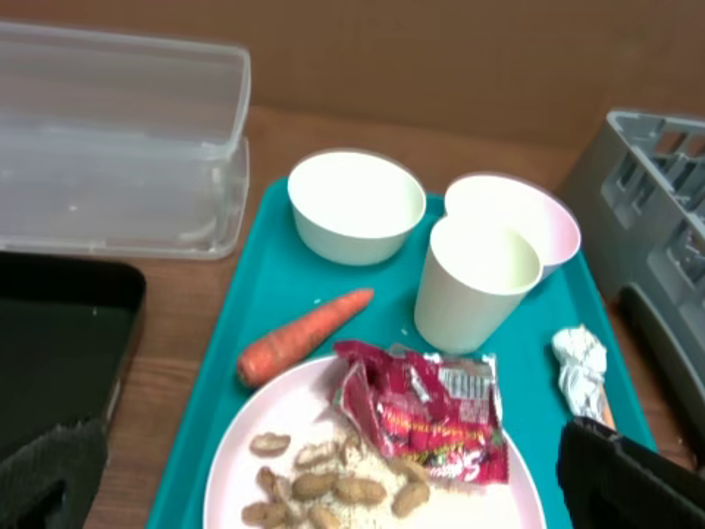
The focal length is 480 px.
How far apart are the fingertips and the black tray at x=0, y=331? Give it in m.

0.318 m

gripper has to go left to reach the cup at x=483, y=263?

no

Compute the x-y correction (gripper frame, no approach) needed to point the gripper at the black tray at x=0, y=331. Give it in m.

0.225 m left; 0.109 m down

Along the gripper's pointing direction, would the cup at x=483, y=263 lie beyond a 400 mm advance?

no

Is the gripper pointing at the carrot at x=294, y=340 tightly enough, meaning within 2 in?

no

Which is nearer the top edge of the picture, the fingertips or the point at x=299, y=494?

the fingertips

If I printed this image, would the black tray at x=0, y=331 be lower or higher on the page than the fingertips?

higher

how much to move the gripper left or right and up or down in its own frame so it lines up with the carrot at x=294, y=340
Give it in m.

0.025 m left; 0.112 m down

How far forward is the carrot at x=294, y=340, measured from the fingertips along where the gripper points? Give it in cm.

19.3 cm

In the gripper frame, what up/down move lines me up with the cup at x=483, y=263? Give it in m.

0.083 m down

